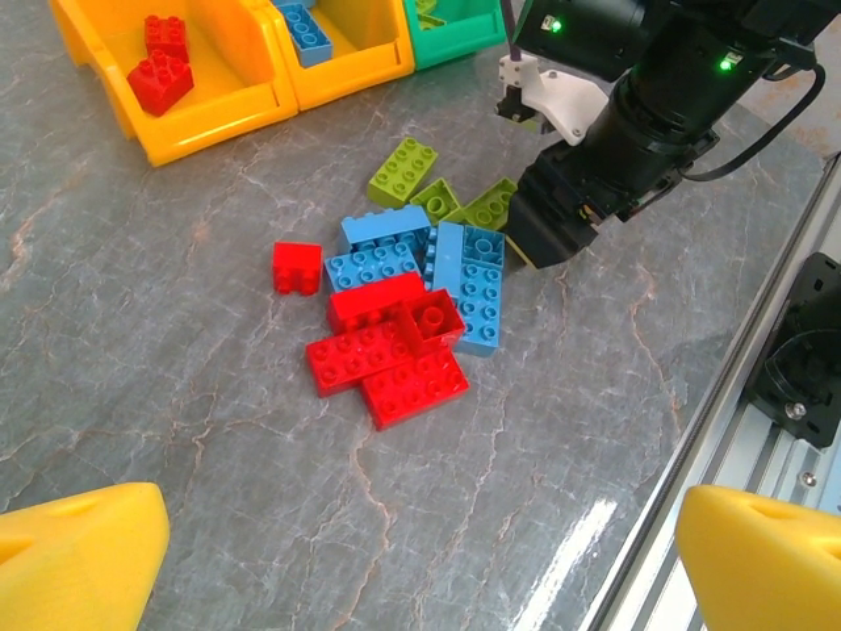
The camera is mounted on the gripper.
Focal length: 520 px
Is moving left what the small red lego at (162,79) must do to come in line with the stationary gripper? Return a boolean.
false
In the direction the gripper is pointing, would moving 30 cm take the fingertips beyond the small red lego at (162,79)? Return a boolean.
false
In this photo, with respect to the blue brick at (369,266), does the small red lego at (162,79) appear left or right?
left
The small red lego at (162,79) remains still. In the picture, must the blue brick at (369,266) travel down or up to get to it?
up
